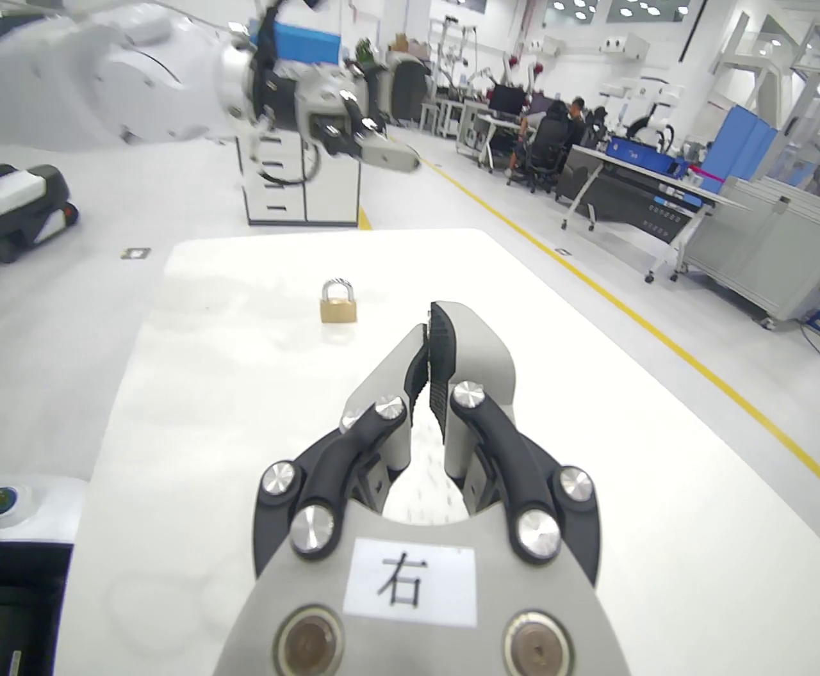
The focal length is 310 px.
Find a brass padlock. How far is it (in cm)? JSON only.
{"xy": [334, 310], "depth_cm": 38.9}
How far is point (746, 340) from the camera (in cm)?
189.5
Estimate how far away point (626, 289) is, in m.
2.213
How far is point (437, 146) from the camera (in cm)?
571.6
